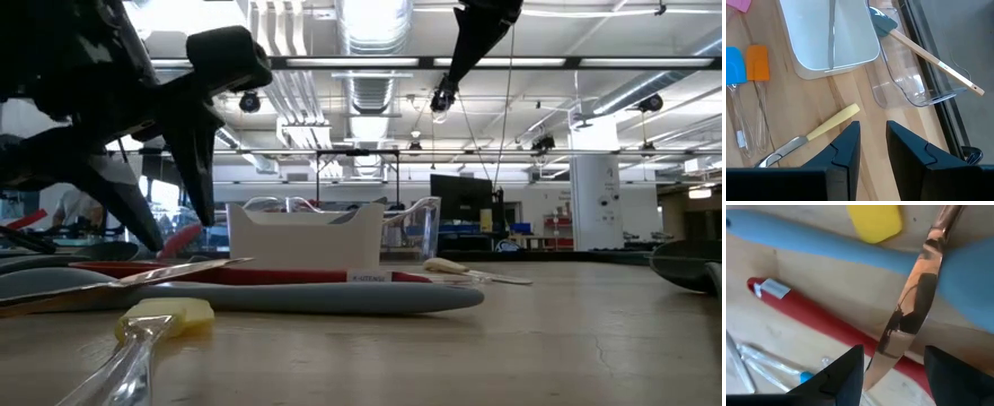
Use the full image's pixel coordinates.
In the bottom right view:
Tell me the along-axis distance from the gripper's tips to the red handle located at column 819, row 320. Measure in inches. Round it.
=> about 2 inches
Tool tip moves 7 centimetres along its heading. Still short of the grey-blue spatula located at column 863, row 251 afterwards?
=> no
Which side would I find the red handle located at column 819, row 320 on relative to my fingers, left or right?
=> left
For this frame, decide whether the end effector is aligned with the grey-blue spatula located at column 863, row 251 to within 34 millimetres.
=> no
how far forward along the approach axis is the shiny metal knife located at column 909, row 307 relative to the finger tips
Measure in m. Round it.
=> about 0.01 metres
